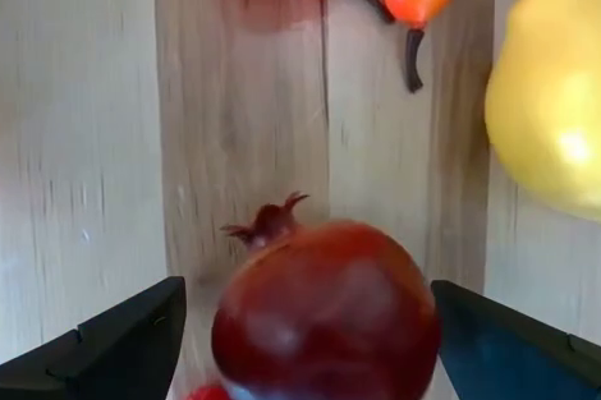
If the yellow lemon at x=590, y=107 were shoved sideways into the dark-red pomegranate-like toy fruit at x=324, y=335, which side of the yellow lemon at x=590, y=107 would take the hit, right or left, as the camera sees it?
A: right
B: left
B
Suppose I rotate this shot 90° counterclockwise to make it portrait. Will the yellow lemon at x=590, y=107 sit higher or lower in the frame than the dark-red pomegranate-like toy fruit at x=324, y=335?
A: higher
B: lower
A
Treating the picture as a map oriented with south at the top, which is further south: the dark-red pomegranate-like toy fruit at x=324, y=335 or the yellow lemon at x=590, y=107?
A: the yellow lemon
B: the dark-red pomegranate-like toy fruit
A
